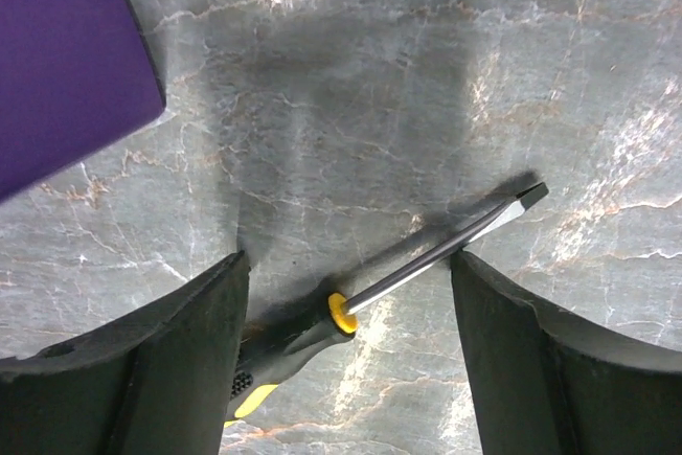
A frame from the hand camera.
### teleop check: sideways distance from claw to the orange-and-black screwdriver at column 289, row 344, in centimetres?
Left: 2.0 cm.

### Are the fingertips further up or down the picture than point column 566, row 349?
Up.

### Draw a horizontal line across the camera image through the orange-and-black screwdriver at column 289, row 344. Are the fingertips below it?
No.

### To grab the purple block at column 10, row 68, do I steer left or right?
Left.

